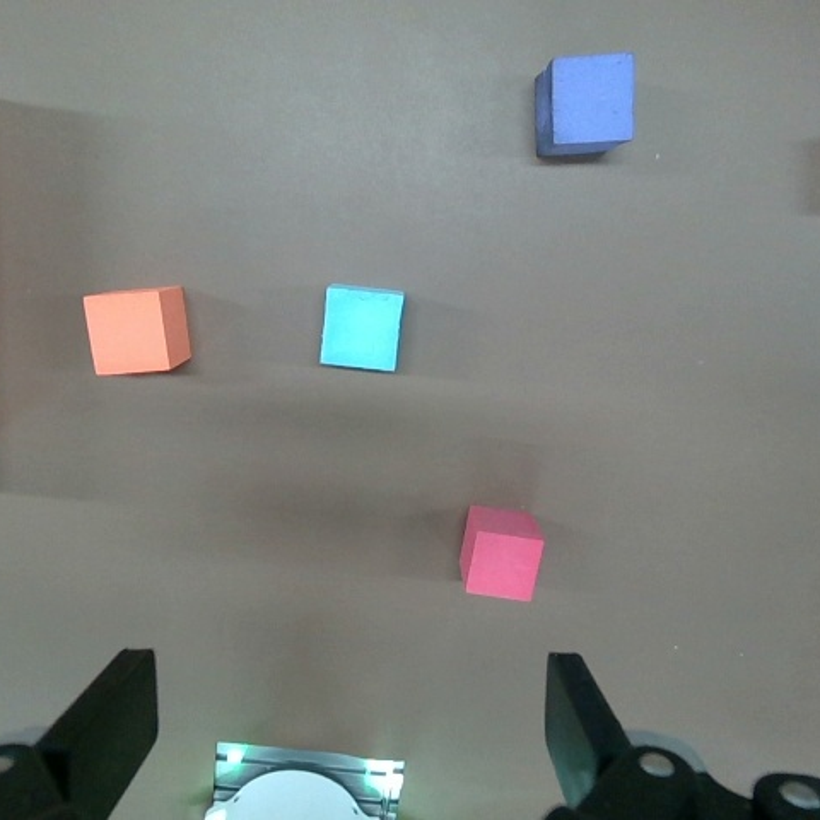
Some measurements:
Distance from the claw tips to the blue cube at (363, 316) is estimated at 14.9 inches.
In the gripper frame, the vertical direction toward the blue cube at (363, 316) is up.
